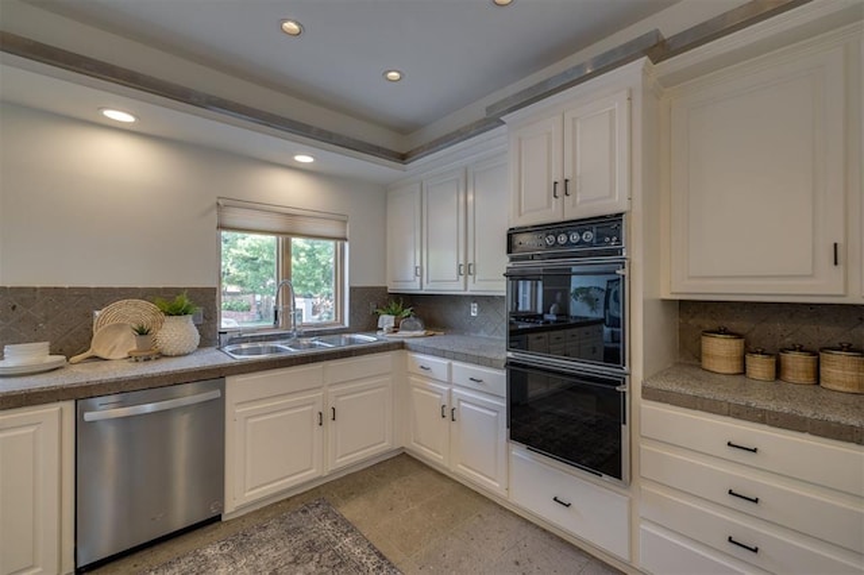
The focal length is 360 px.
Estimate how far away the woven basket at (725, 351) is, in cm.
182.4
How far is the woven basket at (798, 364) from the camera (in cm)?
164.5
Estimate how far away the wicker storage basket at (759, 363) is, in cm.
171.1
